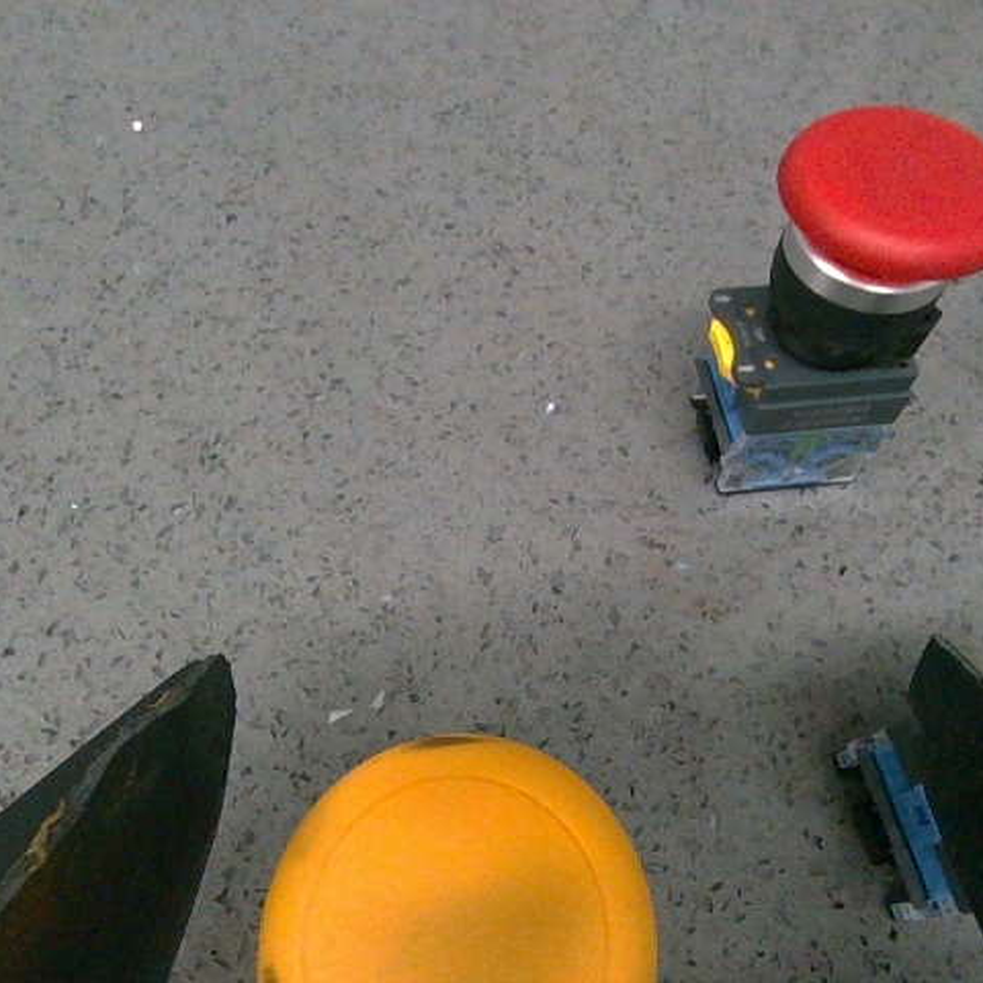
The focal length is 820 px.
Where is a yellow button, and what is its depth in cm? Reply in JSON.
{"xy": [463, 861], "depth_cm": 7.7}
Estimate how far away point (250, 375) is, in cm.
20.4
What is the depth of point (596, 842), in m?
0.079
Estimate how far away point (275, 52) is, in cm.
27.7
